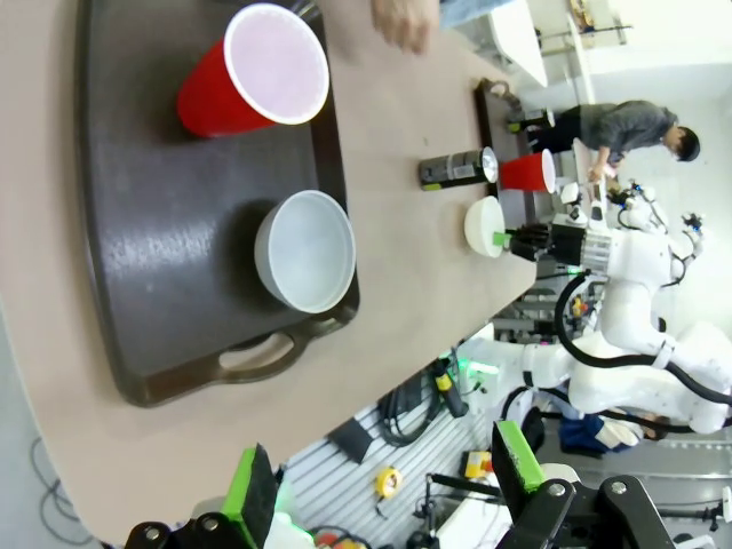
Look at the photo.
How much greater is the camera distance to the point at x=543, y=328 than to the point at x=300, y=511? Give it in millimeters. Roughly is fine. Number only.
2383
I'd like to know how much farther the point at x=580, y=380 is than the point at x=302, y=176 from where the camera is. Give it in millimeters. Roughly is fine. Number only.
416
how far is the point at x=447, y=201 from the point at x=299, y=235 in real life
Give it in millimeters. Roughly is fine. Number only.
403
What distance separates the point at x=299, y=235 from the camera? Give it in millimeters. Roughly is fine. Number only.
419
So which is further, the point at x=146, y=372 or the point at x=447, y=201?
point at x=447, y=201
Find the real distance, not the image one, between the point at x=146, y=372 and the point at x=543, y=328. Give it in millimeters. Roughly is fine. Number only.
3253
